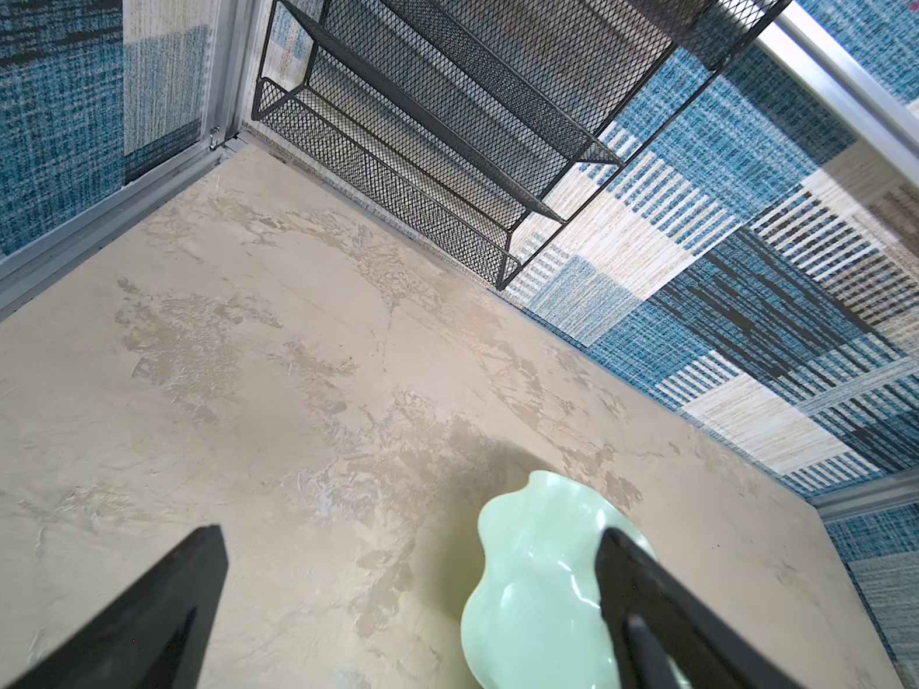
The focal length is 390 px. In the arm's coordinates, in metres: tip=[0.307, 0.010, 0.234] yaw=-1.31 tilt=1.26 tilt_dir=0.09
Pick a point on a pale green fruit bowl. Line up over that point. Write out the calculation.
Pale green fruit bowl: pixel (536, 639)
Where the gripper would land: (233, 658)
Gap right in the picture ≈ 0.232 m
Gap up in the picture ≈ 0.019 m
Picture right, in the arm's axes = (cos(yaw), sin(yaw)) = (cos(-1.31), sin(-1.31)) = (0.258, -0.966)
Picture up, in the arm's axes = (-sin(yaw), cos(yaw)) = (0.966, 0.258)
Move = gap right × picture right + gap up × picture up = 0.232 × (0.258, -0.966) + 0.019 × (0.966, 0.258) = (0.078, -0.219) m
New position = tip + move = (0.307, 0.010) + (0.078, -0.219) = (0.385, -0.209) m
Length of the move = √(0.078² + (-0.219)²) = 0.232 m
Lined up before moving (within 0.02 m)? 0.232 ≥ 0.02, so no
